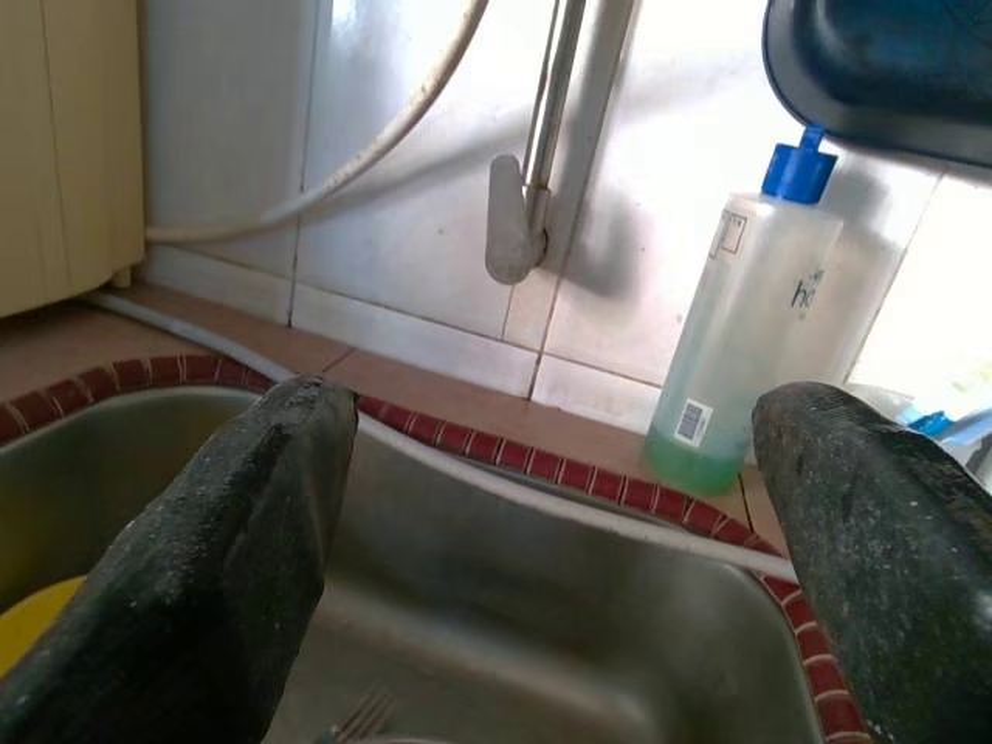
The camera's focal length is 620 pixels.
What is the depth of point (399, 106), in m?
0.409
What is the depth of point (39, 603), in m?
0.324
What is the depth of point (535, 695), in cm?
39.9
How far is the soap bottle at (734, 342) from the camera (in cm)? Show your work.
Real size ~ 21.8 cm
Opposite edges: (678, 489), (817, 128)
Apparent size = sqrt((817 - 678)**2 + (489 - 128)**2) = 387 px
Distance = focal length * real size / apparent size = 620 * 21.8 / 387 = 34.9 cm
